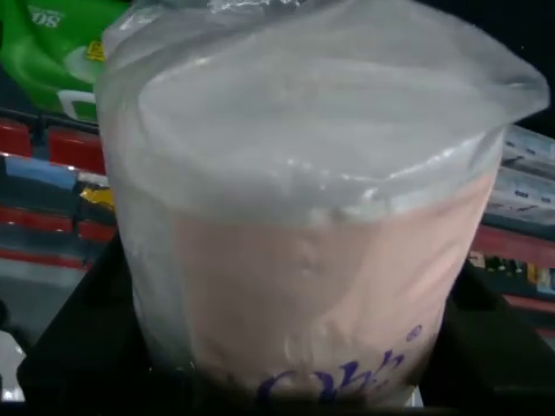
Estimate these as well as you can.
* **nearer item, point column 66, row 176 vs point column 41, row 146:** Point column 41, row 146
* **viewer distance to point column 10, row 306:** 99.5 cm
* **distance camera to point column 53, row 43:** 22.2 cm
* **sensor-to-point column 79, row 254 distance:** 101.6 cm
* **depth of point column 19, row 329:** 99.5 cm
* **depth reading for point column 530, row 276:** 106.2 cm
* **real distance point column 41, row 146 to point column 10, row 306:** 92.7 cm
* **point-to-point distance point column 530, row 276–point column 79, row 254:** 122.4 cm
